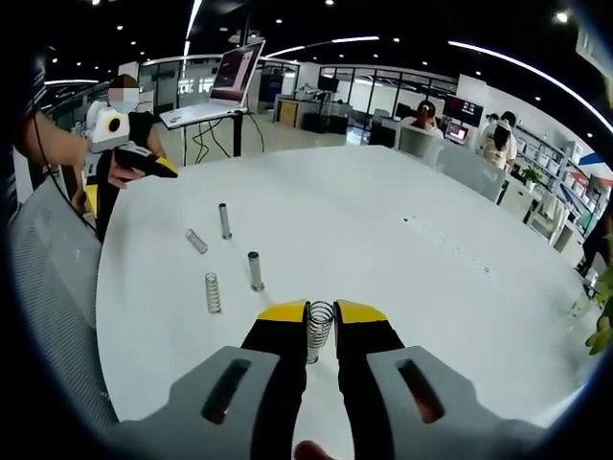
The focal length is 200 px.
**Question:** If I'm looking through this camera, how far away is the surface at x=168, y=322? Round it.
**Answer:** 17cm.

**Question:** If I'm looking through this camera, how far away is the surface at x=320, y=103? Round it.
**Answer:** 434cm.

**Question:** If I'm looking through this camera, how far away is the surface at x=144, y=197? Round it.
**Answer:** 36cm.

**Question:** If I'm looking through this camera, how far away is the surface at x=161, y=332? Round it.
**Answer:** 15cm.

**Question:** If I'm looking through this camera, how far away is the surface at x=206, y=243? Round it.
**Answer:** 29cm.

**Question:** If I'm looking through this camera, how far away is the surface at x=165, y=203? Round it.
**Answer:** 36cm.

